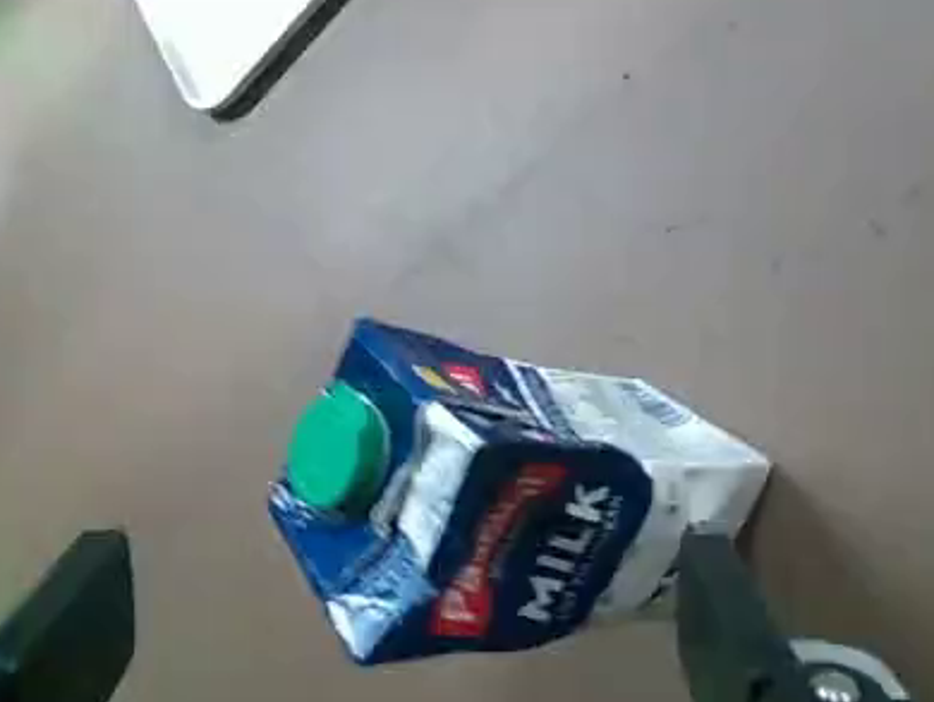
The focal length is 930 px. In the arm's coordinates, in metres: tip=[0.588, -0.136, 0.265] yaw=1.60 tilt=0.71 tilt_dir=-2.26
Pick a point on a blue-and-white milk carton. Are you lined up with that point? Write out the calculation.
Blue-and-white milk carton: pixel (506, 513)
Spot straight below the gripper: (809, 532)
Offset right in the image ~ -0.033 m
Offset up in the image ~ 0.006 m
Image right, in the arm's axes = (cos(yaw), sin(yaw)) = (cos(1.60), sin(1.60)) = (-0.029, 1.000)
Image up, in the arm's axes = (-sin(yaw), cos(yaw)) = (-1.000, -0.029)
Move = offset right * image right + offset up * image up = -0.033 * (-0.029, 1.000) + 0.006 * (-1.000, -0.029) = (-0.005, -0.033) m
Goal = tip + move = (0.588, -0.136) + (-0.005, -0.033) = (0.583, -0.169) m
Length of the move = sqrt((-0.005)**2 + (-0.033)**2) = 0.033 m
Lined up (within 0.02 m)? 0.033 >= 0.02, so no
